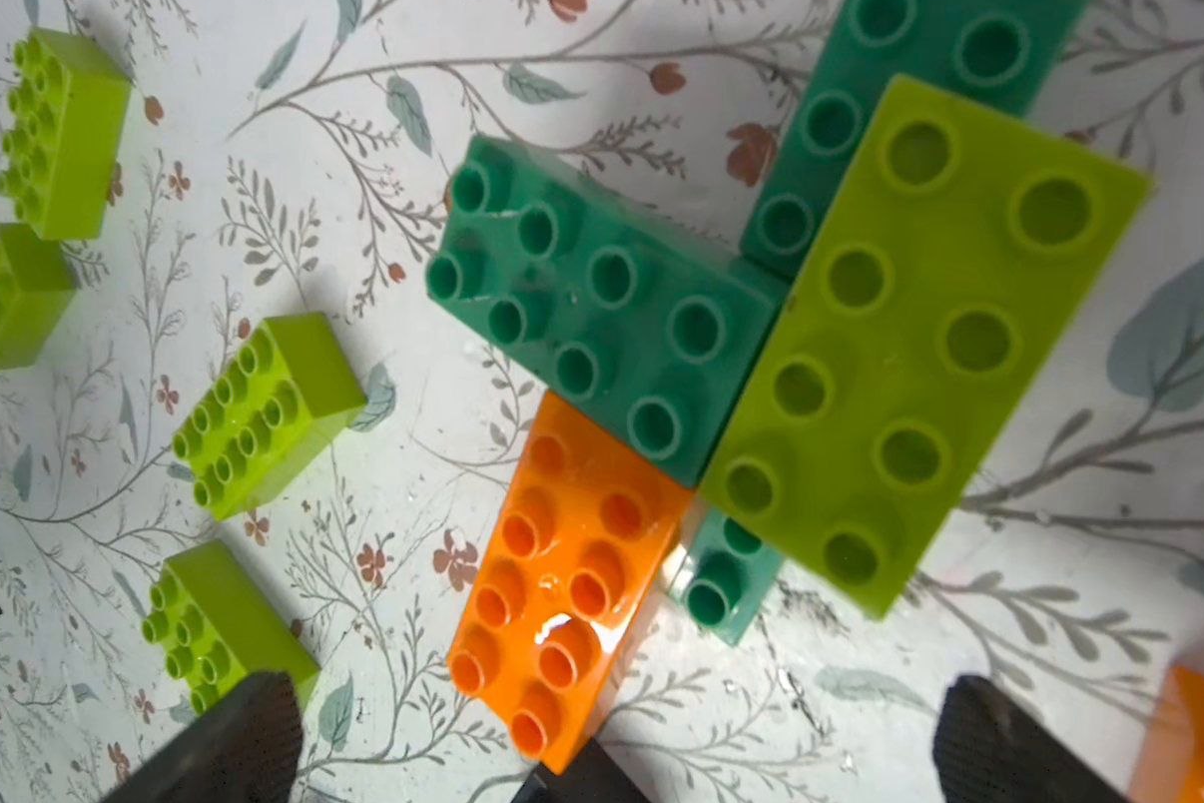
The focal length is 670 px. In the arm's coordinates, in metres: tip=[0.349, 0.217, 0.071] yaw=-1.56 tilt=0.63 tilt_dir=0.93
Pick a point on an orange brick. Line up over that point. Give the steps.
Orange brick: pixel (582, 541)
Going straight down, the gripper lands at: (714, 613)
Offset right in the picture ≈ -0.023 m
Offset up in the picture ≈ 0.011 m
Picture right, in the arm's axes = (cos(yaw), sin(yaw)) = (cos(-1.56), sin(-1.56)) = (0.011, -1.000)
Picture up, in the arm's axes = (-sin(yaw), cos(yaw)) = (1.000, 0.011)
Move = offset right * picture right + offset up * picture up = -0.023 * (0.011, -1.000) + 0.011 * (1.000, 0.011) = (0.011, 0.023) m
New position = tip + move = (0.349, 0.217) + (0.011, 0.023) = (0.360, 0.240) m
Length of the move = sqrt(0.011^2 + 0.023^2) = 0.025 m
Lined up to begin with (within 0.02 m)? 0.025 >= 0.02, so no
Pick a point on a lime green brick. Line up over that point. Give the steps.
Lime green brick: pixel (975, 221)
Going straight down, the gripper lands at: (714, 613)
Offset right in the picture ≈ 0.041 m
Offset up in the picture ≈ 0.066 m
Picture right, in the arm's axes = (cos(yaw), sin(yaw)) = (cos(-1.56), sin(-1.56)) = (0.011, -1.000)
Picture up, in the arm's axes = (-sin(yaw), cos(yaw)) = (1.000, 0.011)
Move = offset right * picture right + offset up * picture up = 0.041 * (0.011, -1.000) + 0.066 * (1.000, 0.011) = (0.066, -0.040) m
New position = tip + move = (0.349, 0.217) + (0.066, -0.040) = (0.415, 0.177) m
Length of the move = sqrt(0.066^2 + (-0.040)^2) = 0.077 m
Lined up to begin with (within 0.02 m)? 0.077 >= 0.02, so no
